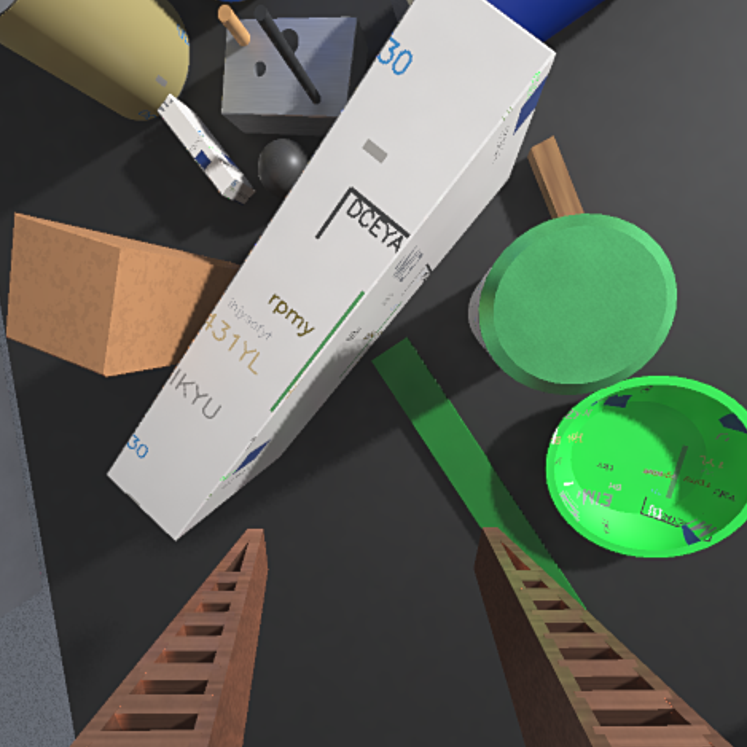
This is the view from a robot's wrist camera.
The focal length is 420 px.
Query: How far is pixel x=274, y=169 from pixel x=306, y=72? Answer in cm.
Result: 5 cm
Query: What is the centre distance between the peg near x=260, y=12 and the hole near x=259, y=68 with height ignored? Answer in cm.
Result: 4 cm
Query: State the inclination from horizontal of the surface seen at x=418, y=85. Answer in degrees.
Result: 0°
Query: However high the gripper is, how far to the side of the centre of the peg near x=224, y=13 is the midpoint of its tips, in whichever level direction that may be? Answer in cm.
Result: 24 cm
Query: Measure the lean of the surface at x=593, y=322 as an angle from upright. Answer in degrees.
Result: 90°
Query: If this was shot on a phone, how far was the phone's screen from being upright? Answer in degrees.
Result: 77°
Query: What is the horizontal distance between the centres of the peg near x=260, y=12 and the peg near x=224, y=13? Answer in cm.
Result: 6 cm
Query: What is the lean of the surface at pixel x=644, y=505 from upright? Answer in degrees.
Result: 88°
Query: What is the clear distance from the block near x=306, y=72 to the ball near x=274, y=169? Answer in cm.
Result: 1 cm
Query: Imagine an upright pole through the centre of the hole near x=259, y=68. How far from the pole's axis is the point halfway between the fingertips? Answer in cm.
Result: 22 cm
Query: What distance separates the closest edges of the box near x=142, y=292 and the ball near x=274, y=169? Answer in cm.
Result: 5 cm
